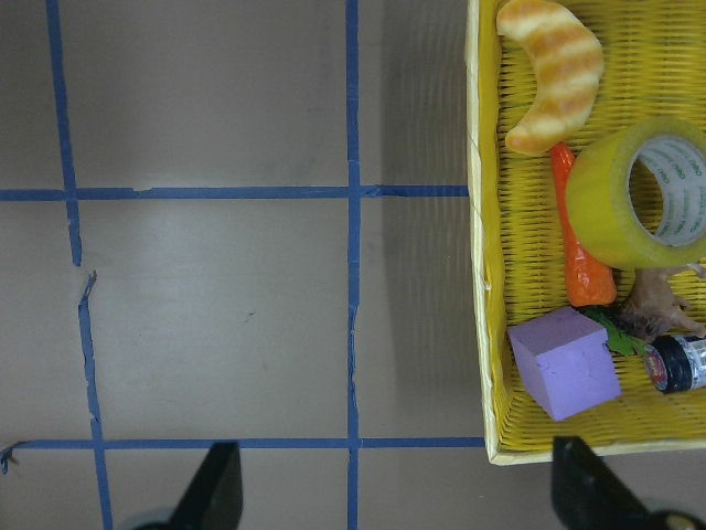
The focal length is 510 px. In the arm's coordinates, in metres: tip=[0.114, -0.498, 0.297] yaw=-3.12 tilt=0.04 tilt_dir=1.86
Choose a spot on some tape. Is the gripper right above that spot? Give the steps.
Tape: at (667, 144)
Going straight down, the gripper lands at: (368, 285)
Gap right in the image ≈ 0.223 m
Gap up in the image ≈ 0.111 m
Image right, in the arm's axes = (cos(yaw), sin(yaw)) = (cos(-3.12), sin(-3.12)) = (-1.000, -0.022)
Image up, in the arm's axes = (-sin(yaw), cos(yaw)) = (0.022, -1.000)
Move = gap right * image right + gap up * image up = 0.223 * (-1.000, -0.022) + 0.111 * (0.022, -1.000) = (-0.221, -0.116) m
New position = tip + move = (0.114, -0.498) + (-0.221, -0.116) = (-0.107, -0.614) m
Length of the move = sqrt((-0.221)^2 + (-0.116)^2) = 0.250 m
Lined up (within 0.02 m)? 0.250 >= 0.02, so no
